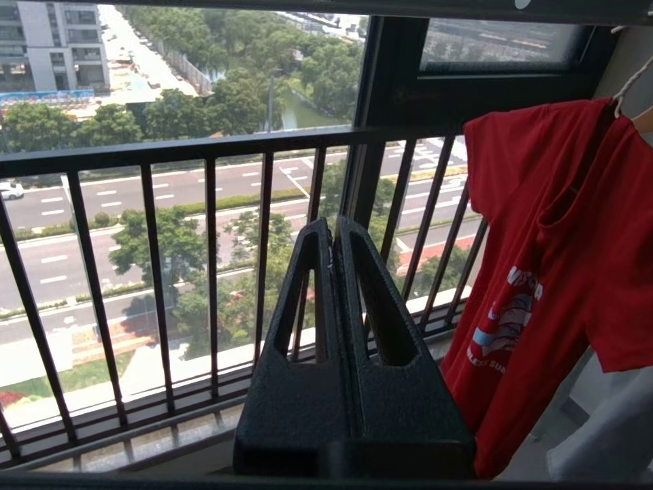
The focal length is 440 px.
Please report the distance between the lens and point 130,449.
Maybe 1186 mm.
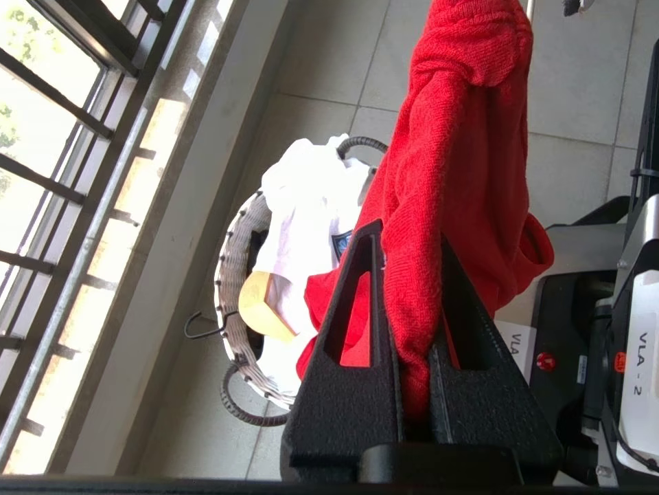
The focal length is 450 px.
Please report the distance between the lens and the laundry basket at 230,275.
Maybe 724 mm.
